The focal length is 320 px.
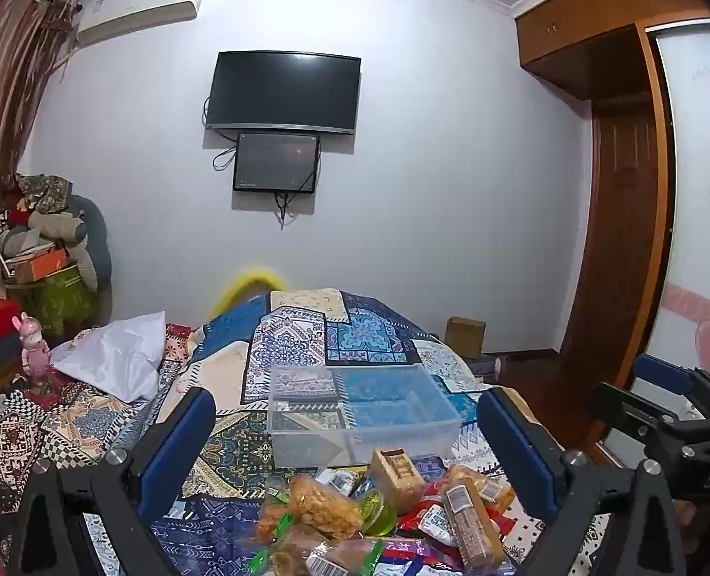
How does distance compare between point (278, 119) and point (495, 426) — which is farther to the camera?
point (278, 119)

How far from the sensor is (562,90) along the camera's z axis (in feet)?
5.165

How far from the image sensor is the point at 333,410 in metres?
0.497

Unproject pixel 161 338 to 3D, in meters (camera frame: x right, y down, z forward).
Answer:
(-0.630, 0.161, 0.881)

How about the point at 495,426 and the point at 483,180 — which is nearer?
the point at 495,426

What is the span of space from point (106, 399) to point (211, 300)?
98.4 centimetres

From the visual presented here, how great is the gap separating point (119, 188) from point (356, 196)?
1295 mm

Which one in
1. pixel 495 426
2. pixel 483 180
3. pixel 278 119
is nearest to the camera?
pixel 495 426

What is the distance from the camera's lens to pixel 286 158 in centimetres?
136.3

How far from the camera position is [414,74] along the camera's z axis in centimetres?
141.5

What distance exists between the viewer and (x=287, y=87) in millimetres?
1266

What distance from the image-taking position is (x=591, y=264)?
176.1 cm

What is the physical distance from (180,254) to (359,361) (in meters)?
1.229

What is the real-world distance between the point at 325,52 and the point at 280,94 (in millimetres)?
373

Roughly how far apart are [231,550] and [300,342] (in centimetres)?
50.5

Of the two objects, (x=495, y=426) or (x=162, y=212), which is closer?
(x=495, y=426)

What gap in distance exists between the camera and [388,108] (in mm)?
1451

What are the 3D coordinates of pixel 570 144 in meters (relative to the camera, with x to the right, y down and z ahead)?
(1.539, -1.038, 1.692)

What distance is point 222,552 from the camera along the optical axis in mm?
212

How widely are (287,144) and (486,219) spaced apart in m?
1.180

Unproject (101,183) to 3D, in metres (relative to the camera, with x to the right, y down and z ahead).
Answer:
(-1.380, -0.591, 1.248)

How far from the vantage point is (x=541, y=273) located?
189.7 centimetres

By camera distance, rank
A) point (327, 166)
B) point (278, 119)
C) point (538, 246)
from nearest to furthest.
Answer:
1. point (278, 119)
2. point (327, 166)
3. point (538, 246)
